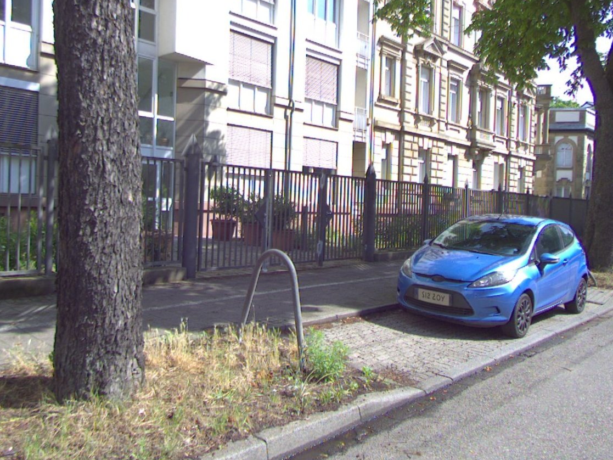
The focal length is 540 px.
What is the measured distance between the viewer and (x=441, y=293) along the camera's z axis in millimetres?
7116

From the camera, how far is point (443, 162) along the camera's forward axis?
27881 mm

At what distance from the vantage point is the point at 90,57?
130 inches

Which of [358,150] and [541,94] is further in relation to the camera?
[541,94]

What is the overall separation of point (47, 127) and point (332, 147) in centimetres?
1150

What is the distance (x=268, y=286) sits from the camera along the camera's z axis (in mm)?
8768

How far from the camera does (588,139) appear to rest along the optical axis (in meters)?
46.5

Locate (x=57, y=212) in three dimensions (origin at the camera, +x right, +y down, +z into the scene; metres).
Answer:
(-6.24, -0.41, 13.11)

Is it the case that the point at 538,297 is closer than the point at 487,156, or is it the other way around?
the point at 538,297

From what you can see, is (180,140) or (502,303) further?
(180,140)

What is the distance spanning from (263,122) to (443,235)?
11155 mm

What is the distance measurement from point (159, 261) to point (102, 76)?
571cm

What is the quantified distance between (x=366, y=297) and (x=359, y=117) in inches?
604

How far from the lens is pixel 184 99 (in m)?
16.4

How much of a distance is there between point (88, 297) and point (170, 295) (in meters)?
1.11

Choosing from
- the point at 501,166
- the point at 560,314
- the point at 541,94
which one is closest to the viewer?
the point at 560,314

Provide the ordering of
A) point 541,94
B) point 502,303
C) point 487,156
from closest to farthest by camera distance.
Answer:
1. point 502,303
2. point 487,156
3. point 541,94

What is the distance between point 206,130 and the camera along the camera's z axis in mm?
16627

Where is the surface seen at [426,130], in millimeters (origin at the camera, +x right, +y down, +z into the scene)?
(5591, -4534, 26294)

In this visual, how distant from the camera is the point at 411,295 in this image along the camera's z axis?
7.50 meters

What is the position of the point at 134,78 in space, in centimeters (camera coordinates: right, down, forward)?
(-116, -98, 355)

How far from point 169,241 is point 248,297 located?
12.4 feet

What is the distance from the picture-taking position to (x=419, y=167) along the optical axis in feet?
85.9
